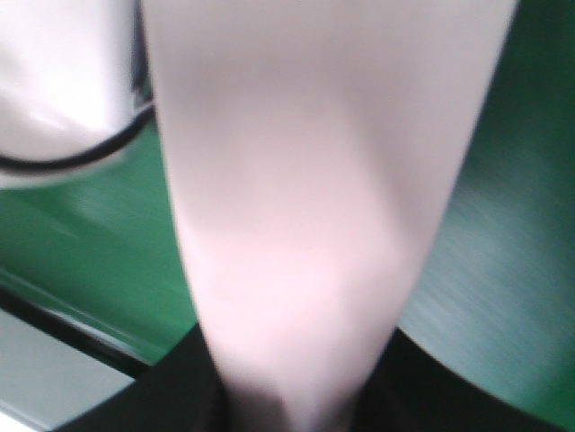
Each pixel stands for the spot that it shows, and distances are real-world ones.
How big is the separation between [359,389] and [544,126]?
81 millimetres

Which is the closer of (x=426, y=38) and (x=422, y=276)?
(x=426, y=38)

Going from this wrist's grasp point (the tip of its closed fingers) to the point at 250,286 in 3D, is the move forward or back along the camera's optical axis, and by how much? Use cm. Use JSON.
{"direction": "back", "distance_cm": 3.6}

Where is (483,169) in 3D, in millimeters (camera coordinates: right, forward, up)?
(53, 119, 8)

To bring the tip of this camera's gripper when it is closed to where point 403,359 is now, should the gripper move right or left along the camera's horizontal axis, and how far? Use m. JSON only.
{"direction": "right", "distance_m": 0.021}

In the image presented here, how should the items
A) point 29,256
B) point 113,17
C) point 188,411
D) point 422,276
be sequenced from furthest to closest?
1. point 29,256
2. point 422,276
3. point 113,17
4. point 188,411

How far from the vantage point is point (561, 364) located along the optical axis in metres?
0.145

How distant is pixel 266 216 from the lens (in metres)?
0.073

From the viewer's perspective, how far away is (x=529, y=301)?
0.448ft

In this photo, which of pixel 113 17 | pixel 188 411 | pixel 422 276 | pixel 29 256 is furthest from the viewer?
pixel 29 256

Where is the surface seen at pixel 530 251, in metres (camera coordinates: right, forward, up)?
(0.070, 0.128, -0.015)

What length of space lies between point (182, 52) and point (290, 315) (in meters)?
0.057

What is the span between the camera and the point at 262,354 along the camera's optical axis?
0.081m

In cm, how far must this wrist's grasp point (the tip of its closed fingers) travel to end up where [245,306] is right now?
2.0

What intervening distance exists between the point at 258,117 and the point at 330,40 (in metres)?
0.015

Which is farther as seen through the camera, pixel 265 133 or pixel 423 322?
pixel 423 322

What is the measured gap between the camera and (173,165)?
0.074 metres

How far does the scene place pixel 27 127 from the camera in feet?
0.446

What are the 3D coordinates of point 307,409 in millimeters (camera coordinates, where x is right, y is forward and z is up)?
(3, 75, -35)

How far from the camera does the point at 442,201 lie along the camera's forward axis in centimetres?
8.6

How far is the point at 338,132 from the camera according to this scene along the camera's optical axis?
0.069 m

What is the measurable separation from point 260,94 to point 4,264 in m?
0.175

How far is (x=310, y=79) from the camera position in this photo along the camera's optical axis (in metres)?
0.067

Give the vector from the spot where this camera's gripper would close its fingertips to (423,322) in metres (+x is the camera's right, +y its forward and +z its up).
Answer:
(0.046, 0.031, -0.012)

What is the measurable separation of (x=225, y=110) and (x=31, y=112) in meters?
0.089

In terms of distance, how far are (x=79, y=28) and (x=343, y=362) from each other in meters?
0.103

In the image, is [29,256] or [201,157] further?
[29,256]
